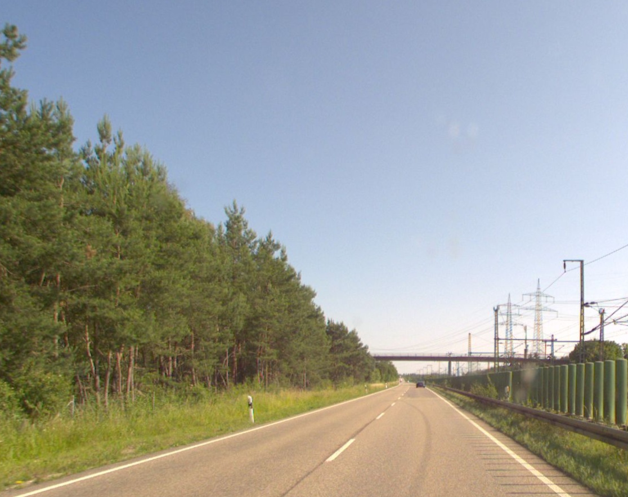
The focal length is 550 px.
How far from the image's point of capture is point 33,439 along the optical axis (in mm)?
12268

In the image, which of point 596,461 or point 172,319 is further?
point 172,319

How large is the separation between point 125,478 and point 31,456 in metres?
3.91

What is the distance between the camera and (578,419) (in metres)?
11.6

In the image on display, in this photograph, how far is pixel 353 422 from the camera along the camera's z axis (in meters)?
19.7

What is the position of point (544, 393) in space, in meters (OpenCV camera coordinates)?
(6.68, 3.99, 14.55)

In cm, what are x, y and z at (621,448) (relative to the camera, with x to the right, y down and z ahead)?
(527, 326, 819)

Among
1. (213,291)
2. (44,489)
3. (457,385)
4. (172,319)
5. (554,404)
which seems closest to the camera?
(44,489)

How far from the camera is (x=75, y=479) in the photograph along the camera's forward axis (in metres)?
9.32

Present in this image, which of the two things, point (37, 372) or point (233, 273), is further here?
point (233, 273)

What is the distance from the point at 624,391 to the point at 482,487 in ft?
12.6

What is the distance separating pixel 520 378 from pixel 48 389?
1468 cm

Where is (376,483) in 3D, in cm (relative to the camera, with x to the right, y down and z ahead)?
(90, 339, 761)

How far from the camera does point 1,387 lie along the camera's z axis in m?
14.4

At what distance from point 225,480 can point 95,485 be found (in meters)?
1.97

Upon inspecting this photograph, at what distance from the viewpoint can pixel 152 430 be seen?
55.5 ft

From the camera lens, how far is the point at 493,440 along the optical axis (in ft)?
41.3

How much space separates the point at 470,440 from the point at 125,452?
8247 mm

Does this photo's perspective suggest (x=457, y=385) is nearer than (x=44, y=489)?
No

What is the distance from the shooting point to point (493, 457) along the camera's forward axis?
32.0ft

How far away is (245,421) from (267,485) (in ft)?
44.2

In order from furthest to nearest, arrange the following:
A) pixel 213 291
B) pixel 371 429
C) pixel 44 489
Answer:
pixel 213 291, pixel 371 429, pixel 44 489

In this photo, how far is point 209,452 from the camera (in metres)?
12.2
